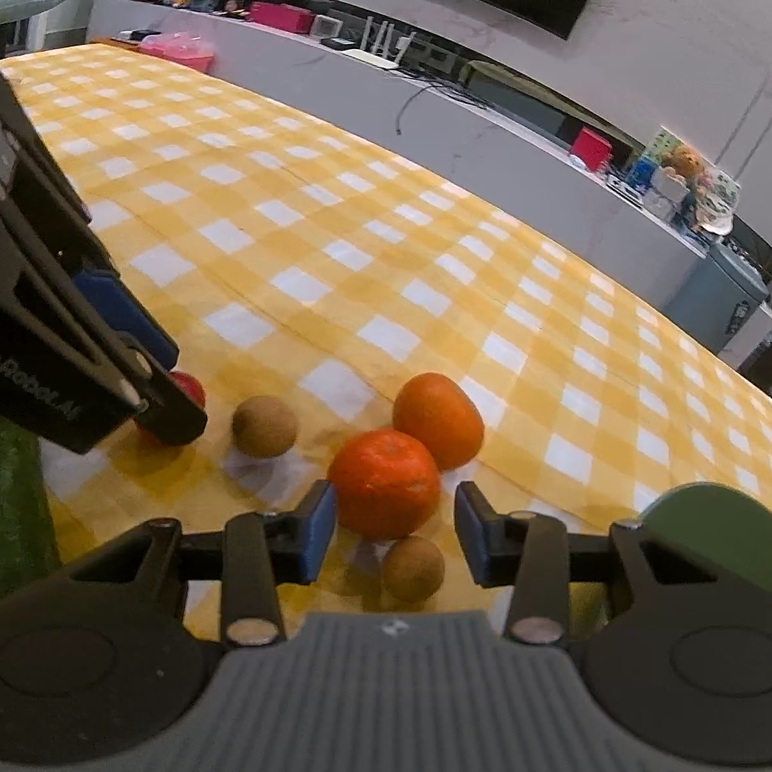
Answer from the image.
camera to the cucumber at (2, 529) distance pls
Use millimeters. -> 99
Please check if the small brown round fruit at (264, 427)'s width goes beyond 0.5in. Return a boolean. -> true
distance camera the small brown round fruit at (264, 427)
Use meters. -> 0.181
